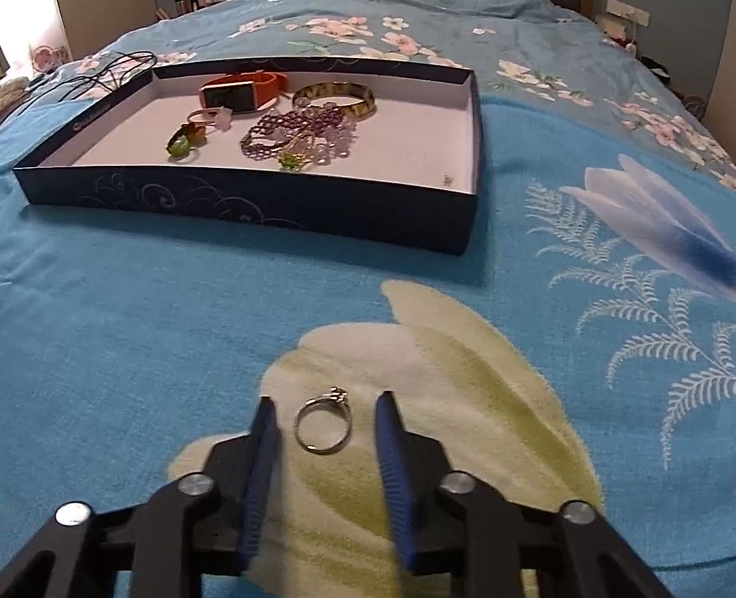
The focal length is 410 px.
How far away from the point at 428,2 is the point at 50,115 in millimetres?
1253

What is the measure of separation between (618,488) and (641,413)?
1.32 inches

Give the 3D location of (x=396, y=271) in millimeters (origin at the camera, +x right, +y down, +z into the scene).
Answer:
(12, -12, 171)

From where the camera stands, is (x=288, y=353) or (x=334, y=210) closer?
(x=288, y=353)

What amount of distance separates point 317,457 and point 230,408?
0.034 m

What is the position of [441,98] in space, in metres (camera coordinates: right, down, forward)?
(0.060, -0.155, 0.288)

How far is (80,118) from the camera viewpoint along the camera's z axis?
0.246m

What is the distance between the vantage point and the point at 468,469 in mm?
115

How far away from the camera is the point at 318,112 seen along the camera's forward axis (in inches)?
9.94

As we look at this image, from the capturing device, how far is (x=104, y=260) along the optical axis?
174mm

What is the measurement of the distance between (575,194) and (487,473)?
17.6cm

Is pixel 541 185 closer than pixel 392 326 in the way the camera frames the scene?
No

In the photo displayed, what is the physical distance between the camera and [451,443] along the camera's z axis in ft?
0.400

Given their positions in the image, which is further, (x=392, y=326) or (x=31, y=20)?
(x=31, y=20)

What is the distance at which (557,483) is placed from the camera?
110 mm

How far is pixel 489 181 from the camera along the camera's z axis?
0.221 meters

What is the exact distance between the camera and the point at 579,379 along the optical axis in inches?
5.39

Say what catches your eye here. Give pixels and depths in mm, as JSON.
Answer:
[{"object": "small stone", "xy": [322, 426], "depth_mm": 125}]
